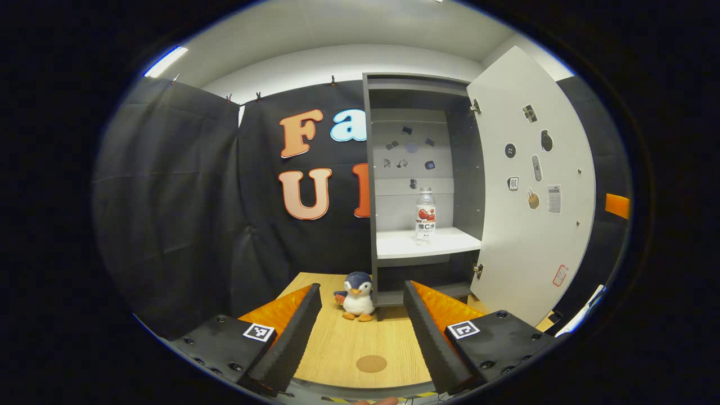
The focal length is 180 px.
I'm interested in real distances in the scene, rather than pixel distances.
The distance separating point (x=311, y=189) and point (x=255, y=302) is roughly 93 centimeters.
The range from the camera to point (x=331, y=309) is 65 centimeters.
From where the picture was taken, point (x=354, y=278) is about 58 centimeters away.
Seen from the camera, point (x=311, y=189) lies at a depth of 97 centimeters.
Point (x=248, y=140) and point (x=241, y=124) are 17 centimeters apart.
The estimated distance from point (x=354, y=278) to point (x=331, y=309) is 26 centimeters.
